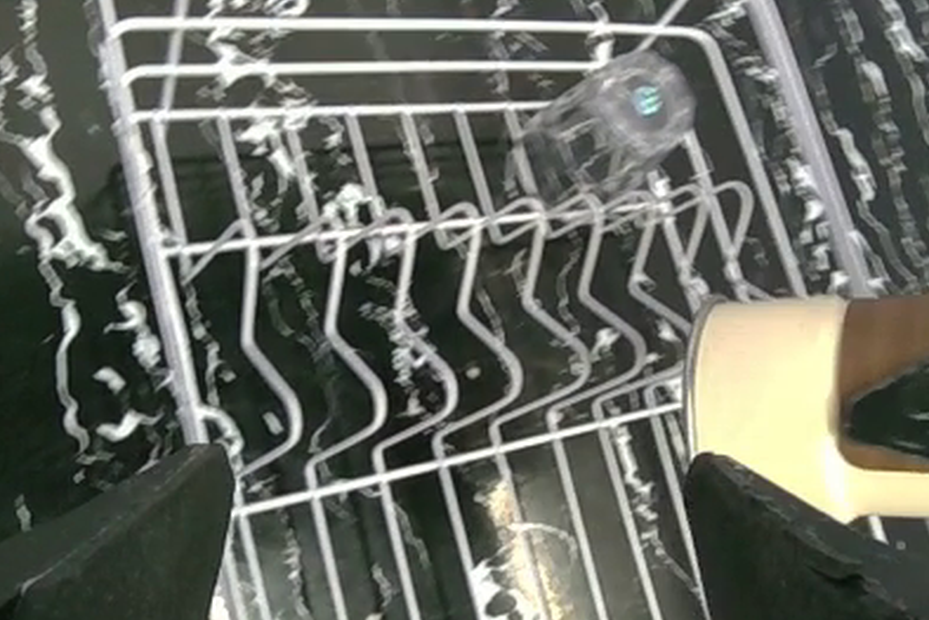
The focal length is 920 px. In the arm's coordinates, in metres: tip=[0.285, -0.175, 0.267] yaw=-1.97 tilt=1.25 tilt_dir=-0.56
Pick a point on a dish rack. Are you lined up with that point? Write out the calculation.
Dish rack: pixel (427, 357)
Going straight down, the gripper lands at: (186, 599)
Gap right in the picture ≈ 0.098 m
Gap up in the picture ≈ 0.116 m
Picture right, in the arm's axes = (cos(yaw), sin(yaw)) = (cos(-1.97), sin(-1.97)) = (-0.389, -0.921)
Picture up, in the arm's axes = (-sin(yaw), cos(yaw)) = (0.921, -0.389)
Move = gap right * picture right + gap up * picture up = 0.098 * (-0.389, -0.921) + 0.116 * (0.921, -0.389) = (0.069, -0.135) m
New position = tip + move = (0.285, -0.175) + (0.069, -0.135) = (0.354, -0.310) m
Length of the move = sqrt(0.069^2 + (-0.135)^2) = 0.152 m
Lined up (within 0.02 m)? 0.152 >= 0.02, so no
